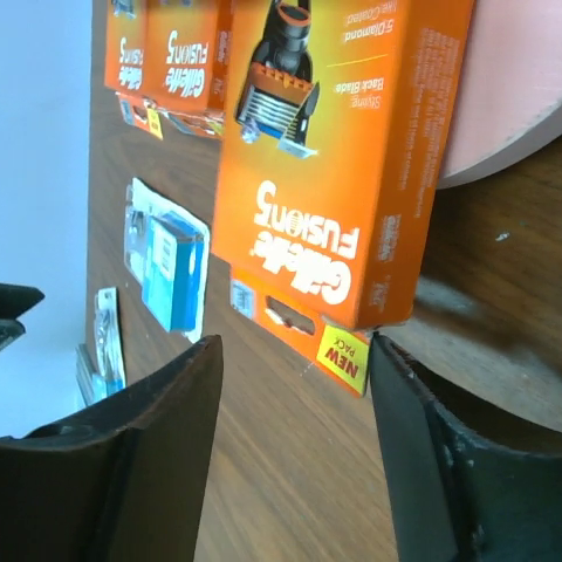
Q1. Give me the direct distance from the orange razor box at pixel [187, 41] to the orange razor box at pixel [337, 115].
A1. About 0.134 metres apart.

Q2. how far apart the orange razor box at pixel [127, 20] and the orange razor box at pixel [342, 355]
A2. Close to 0.293 metres.

